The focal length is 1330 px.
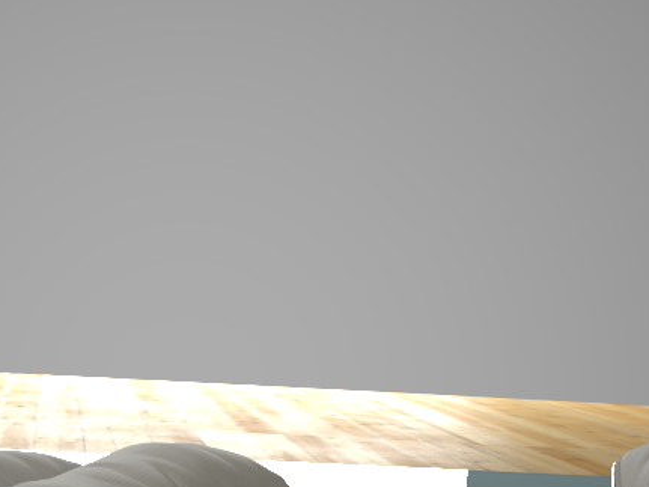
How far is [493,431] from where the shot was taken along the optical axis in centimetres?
501

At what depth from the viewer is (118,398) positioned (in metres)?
5.29

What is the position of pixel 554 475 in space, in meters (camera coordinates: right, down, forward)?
(0.66, 0.67, 3.90)

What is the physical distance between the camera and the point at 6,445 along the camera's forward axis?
3.70 metres

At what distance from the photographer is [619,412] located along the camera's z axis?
6274 mm

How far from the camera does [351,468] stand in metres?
3.75

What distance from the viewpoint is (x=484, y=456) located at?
4254 millimetres

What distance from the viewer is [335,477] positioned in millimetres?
3555

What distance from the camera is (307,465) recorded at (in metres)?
3.75

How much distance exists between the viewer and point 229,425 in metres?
4.60
